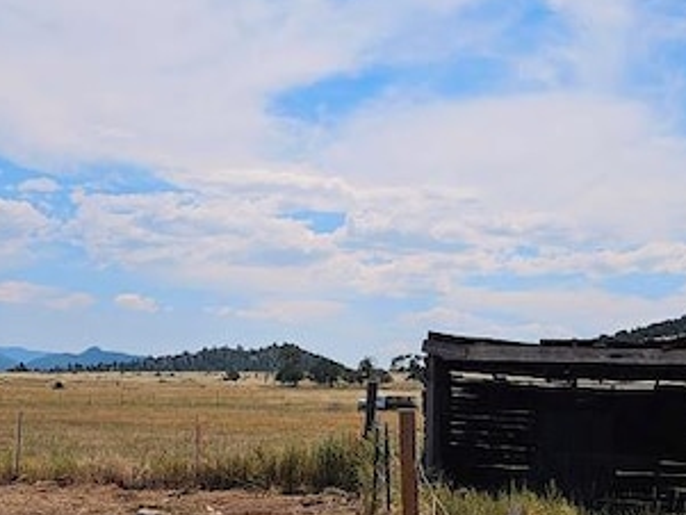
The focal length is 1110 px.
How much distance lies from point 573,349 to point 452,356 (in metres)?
1.69

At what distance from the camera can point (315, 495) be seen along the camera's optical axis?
17.6 meters

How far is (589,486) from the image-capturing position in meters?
14.0

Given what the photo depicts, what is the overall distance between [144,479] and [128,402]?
44416mm

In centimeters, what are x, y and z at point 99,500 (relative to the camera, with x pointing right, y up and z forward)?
(-373, -372, 1672)

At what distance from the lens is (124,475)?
18.6 meters

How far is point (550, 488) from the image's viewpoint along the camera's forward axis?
1356 centimetres

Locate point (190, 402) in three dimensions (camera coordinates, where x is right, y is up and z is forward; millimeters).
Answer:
(-8669, -8245, 62625)

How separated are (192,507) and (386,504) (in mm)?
4576

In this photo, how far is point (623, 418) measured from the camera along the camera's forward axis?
13962 mm

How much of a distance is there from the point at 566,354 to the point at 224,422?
29.0 meters

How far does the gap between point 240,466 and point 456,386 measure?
17.3 ft

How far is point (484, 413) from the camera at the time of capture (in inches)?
583

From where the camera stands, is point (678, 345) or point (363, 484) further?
point (363, 484)

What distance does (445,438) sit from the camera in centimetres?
1488

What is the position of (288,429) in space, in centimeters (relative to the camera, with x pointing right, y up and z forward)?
(-182, -575, 3676)

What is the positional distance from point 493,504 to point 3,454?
1160 centimetres

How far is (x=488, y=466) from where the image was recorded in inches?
578

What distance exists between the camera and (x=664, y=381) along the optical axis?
1382 cm
